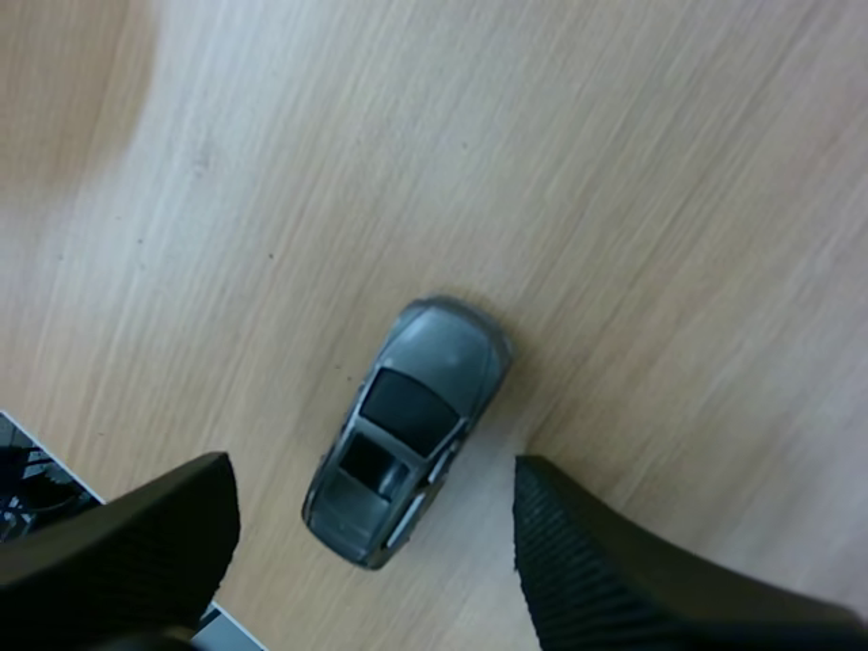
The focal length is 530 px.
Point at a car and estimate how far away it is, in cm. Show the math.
Position in the image: (444, 358)
Edges: (354, 400), (453, 458)
Size in pixels = √((453 − 354)² + (458 − 400)²) = 115 px
Actual size ≈ 2.2 cm
Depth = focal length × actual size ÷ size in pixels = 530 × 2.2 ÷ 115 = 10.1 cm
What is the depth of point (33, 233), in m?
0.142
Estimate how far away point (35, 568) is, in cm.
6.3
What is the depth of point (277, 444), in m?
0.127
